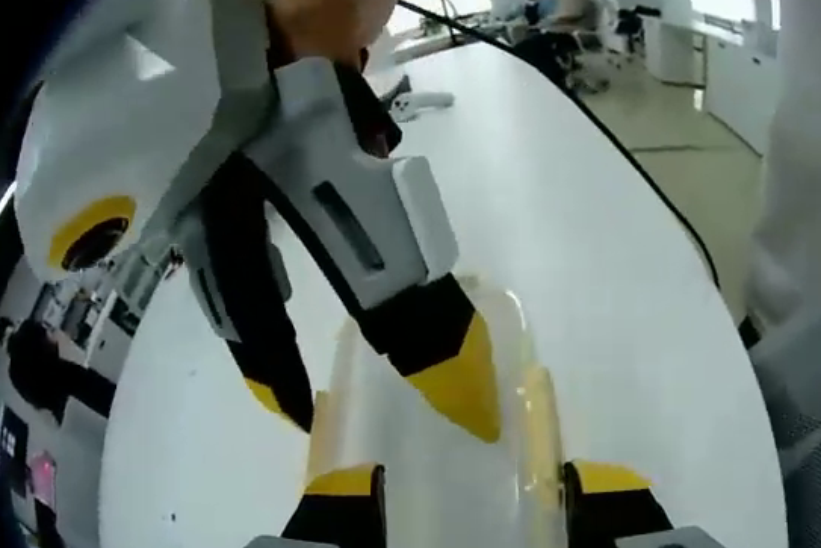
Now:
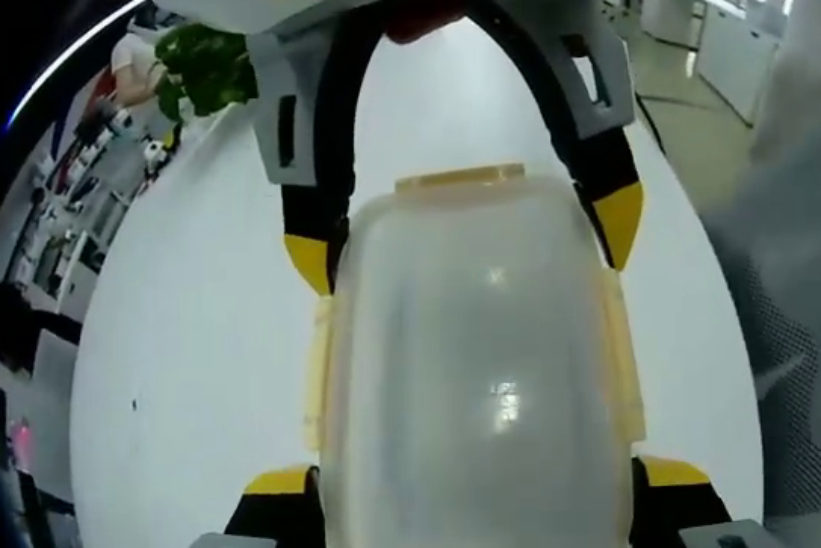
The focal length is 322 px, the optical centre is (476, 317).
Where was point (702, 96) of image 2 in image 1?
[712, 135]
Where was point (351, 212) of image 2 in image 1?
[384, 381]
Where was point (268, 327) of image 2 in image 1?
hidden
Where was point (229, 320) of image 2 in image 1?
[268, 476]
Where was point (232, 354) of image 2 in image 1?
[276, 513]
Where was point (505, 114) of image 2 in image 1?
[542, 245]
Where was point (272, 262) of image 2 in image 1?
hidden
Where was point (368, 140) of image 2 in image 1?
hidden
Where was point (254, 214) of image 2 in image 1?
hidden
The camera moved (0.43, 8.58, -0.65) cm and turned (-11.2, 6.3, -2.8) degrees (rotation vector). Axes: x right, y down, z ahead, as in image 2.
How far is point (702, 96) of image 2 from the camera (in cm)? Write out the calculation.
Same point in image 1: (712, 135)
Lens distortion: too large to triangulate
Estimated depth ~ 146.3 cm
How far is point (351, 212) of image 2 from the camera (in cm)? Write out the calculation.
Same point in image 1: (384, 381)
Lens distortion: too large to triangulate
Estimated depth ~ 24.2 cm
